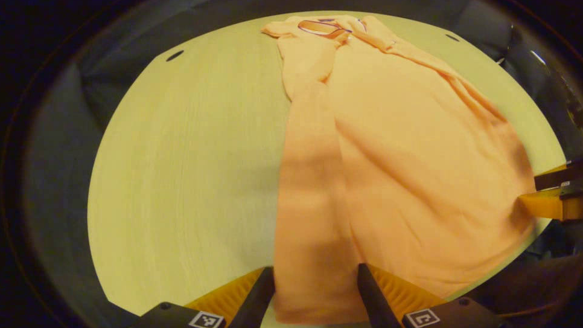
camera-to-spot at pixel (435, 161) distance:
156 mm.
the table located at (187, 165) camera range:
199 mm.
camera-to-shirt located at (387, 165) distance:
163 mm.
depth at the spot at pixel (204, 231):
162 mm.
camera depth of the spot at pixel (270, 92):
228 mm.
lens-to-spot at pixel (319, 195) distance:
158 mm.
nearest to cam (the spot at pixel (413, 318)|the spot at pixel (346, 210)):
The spot at pixel (413, 318).
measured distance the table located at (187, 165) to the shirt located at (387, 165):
210 mm.
